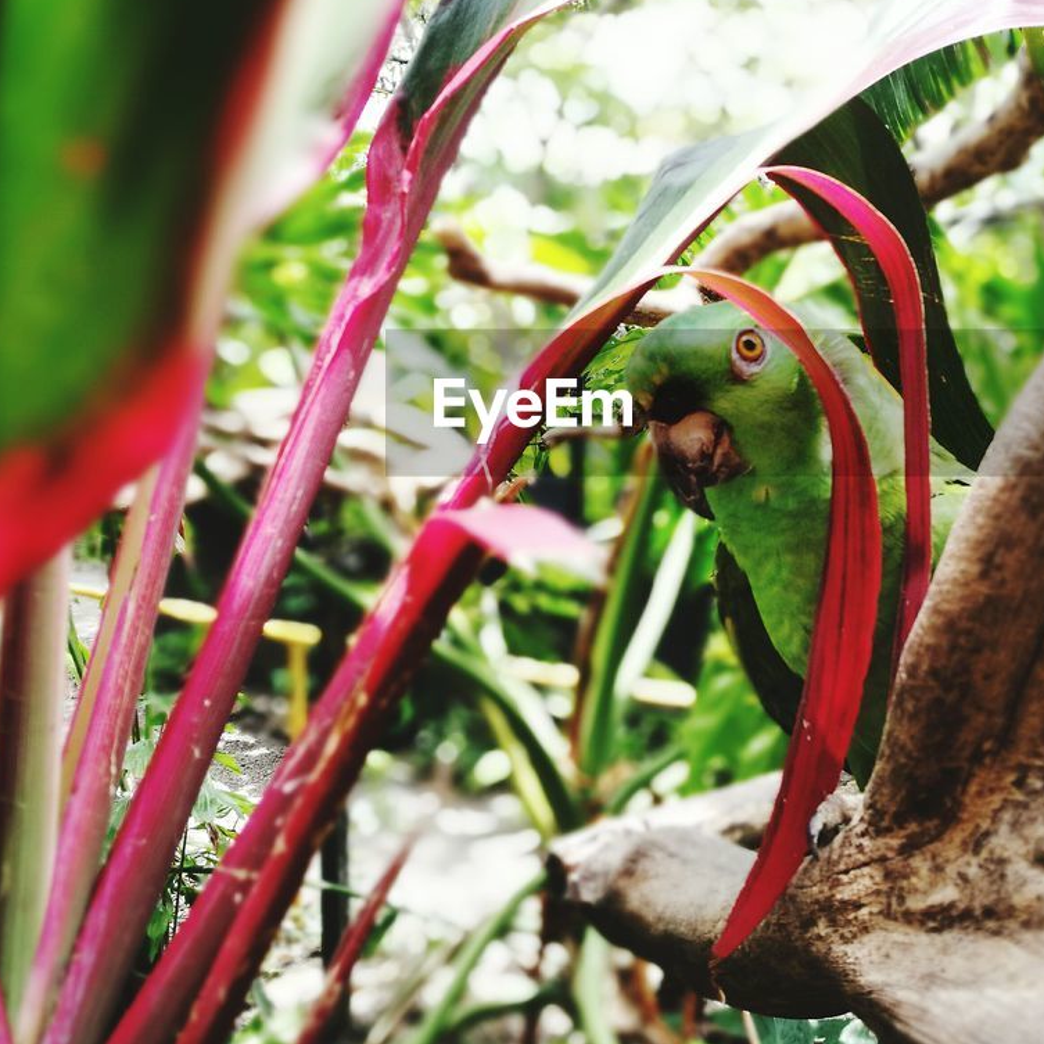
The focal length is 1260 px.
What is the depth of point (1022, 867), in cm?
39.7
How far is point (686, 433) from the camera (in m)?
0.532
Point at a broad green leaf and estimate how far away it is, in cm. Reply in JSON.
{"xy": [964, 7], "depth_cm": 41.4}
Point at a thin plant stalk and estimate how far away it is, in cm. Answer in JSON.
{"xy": [24, 768], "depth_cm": 35.7}
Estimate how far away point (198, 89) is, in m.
0.191
